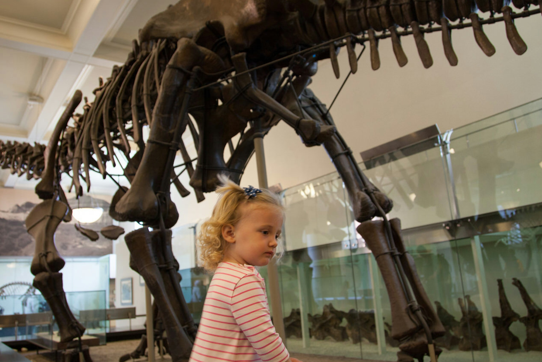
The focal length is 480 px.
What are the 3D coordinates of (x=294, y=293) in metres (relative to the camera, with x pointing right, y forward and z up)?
(0.28, 5.58, -1.29)

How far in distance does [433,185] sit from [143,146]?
2.54 meters

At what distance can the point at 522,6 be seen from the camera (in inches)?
78.1

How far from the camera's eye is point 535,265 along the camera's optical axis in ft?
11.1

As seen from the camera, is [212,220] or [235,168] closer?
[212,220]

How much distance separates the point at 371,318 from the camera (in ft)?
14.9

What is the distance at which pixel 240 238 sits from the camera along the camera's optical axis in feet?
4.63

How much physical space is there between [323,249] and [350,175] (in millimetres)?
2288

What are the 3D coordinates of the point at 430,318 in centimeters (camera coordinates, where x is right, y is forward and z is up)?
(89, 268, -76)

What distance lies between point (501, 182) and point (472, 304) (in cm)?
98

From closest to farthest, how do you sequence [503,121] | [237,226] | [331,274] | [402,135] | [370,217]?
[237,226] < [370,217] < [503,121] < [331,274] < [402,135]

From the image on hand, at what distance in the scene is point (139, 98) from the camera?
3927 mm

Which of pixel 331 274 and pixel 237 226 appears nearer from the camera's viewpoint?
pixel 237 226

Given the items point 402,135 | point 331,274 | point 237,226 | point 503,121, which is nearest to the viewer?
point 237,226

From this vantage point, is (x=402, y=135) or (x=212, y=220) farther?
(x=402, y=135)

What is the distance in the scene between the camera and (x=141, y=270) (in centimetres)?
323

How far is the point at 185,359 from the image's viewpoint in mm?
2897

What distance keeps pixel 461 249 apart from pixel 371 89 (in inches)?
125

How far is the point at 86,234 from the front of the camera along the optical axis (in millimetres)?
5415

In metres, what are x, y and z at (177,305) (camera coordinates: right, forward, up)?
(-0.61, 3.15, -0.80)

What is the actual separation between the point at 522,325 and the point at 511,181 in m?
1.05

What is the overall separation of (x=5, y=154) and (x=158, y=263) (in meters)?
4.71

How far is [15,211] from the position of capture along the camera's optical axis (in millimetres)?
15662
